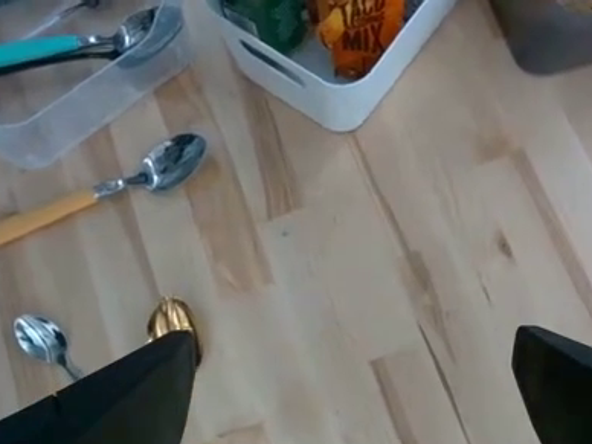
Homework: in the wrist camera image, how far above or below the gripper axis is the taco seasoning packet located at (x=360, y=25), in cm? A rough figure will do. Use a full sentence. For the arm to point straight at the taco seasoning packet located at (x=360, y=25), its up/down shift in the gripper's own frame is 9cm up.
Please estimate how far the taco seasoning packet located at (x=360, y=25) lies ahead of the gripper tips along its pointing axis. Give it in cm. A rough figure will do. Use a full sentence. The fingertips would draw even with the taco seasoning packet located at (x=360, y=25) after a forward move of 29cm.
